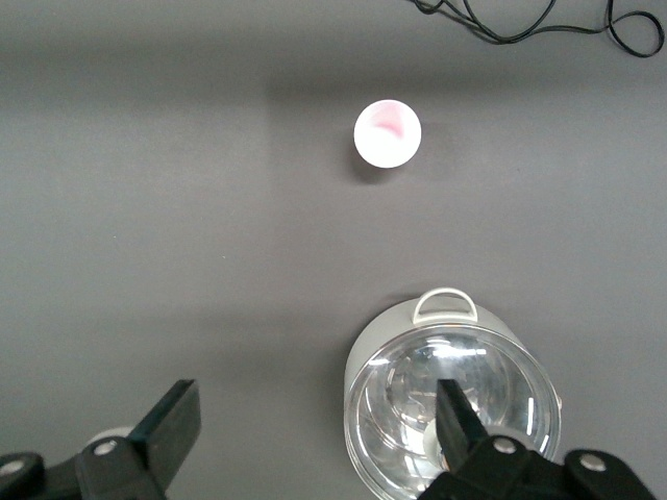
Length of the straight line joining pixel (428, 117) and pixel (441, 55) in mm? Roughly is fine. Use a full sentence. Taking depth into account, pixel (428, 117) and pixel (441, 55) are 80 millimetres apart.
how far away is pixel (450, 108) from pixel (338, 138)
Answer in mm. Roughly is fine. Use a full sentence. The Euclidean distance from pixel (338, 138) to pixel (450, 108) measures 154 millimetres.
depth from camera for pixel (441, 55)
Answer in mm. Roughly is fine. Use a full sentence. The camera's distance to pixel (441, 55) comes out to 525 millimetres.
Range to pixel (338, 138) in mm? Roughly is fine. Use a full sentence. From where the picture was taken, pixel (338, 138) is about 545 millimetres away.
